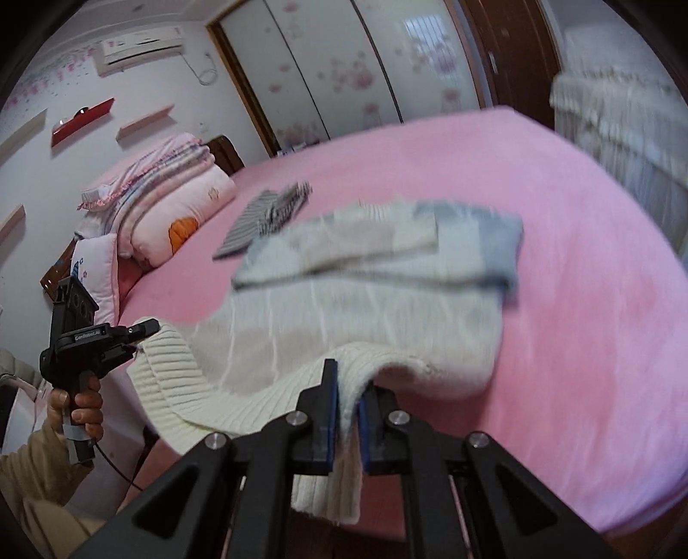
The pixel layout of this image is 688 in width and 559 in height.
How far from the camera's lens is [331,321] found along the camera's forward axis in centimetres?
31.8

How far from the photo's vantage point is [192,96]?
144.4 centimetres

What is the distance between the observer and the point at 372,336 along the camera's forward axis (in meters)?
0.280

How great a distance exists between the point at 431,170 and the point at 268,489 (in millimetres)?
682

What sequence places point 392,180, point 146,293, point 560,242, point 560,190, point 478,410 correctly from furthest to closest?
1. point 146,293
2. point 392,180
3. point 560,190
4. point 560,242
5. point 478,410

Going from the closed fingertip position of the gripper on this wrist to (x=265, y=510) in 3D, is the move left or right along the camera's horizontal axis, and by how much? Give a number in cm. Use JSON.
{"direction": "left", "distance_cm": 1.8}

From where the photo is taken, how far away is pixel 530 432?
0.515 ft

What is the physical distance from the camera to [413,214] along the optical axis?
43.8 cm

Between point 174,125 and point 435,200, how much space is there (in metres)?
2.113

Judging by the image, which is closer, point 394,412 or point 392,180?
point 394,412

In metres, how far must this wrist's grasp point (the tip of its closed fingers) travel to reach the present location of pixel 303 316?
0.221

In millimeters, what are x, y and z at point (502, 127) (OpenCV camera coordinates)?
(597, -648, 717)

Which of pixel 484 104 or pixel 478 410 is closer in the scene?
pixel 478 410

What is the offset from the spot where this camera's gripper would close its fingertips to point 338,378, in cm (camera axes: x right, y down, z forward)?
(-0.4, -0.4, -2.7)

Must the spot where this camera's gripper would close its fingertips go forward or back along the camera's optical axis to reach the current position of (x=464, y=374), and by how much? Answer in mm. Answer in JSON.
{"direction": "forward", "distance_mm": 62}

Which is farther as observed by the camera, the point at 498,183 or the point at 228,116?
the point at 228,116

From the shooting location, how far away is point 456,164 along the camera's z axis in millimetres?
562

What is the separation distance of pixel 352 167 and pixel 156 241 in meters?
0.818

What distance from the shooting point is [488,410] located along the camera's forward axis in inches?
7.40

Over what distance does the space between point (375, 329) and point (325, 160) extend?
3.556ft

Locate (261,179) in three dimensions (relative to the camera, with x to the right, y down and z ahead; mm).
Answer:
(-494, -687, 1372)

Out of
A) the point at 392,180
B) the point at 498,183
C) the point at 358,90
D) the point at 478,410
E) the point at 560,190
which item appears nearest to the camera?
the point at 478,410

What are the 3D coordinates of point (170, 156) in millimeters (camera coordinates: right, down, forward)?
(-792, -633, 864)

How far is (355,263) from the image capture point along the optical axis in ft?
1.228

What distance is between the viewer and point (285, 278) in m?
0.430

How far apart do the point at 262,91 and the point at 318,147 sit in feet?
4.241

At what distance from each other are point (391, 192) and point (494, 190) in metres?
0.228
